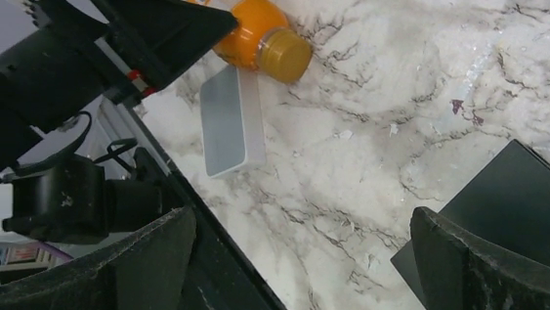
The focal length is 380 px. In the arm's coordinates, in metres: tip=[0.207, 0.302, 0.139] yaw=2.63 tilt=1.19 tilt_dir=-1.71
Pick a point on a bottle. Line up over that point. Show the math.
Bottle: pixel (264, 44)
Where the gripper would land: (440, 222)
Offset right in the picture ≈ -0.113 m
Offset up in the picture ≈ 0.143 m
Picture right, in the arm's axes = (cos(yaw), sin(yaw)) = (cos(2.63), sin(2.63)) = (-0.872, 0.490)
Picture up, in the arm's axes = (-sin(yaw), cos(yaw)) = (-0.490, -0.872)
Move = offset right × picture right + offset up × picture up = -0.113 × (-0.872, 0.490) + 0.143 × (-0.490, -0.872) = (0.028, -0.180) m
Goal = tip + move = (0.207, 0.302) + (0.028, -0.180) = (0.235, 0.122) m
Distance to move = √(0.028² + (-0.180)²) = 0.182 m
Lined up before the move (within 0.02 m)? 0.182 ≥ 0.02, so no
